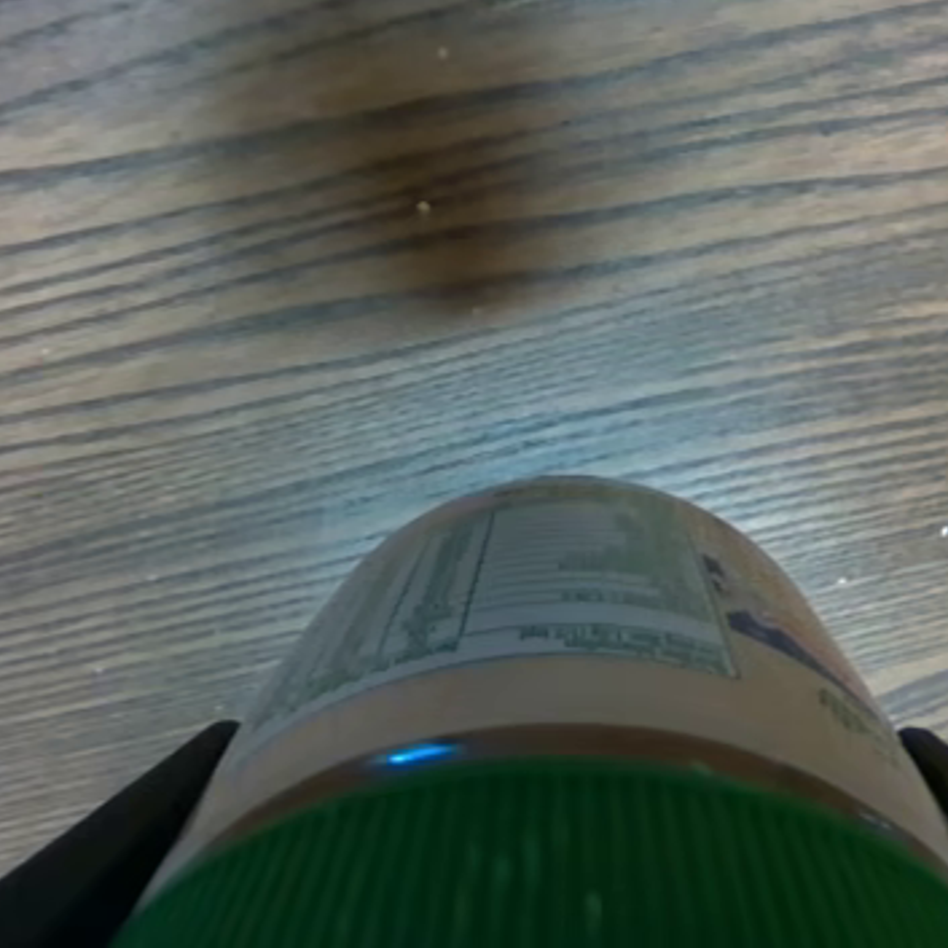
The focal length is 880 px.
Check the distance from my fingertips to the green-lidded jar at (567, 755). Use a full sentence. The gap from the gripper tips to the green-lidded jar at (567, 755) is around 39mm.
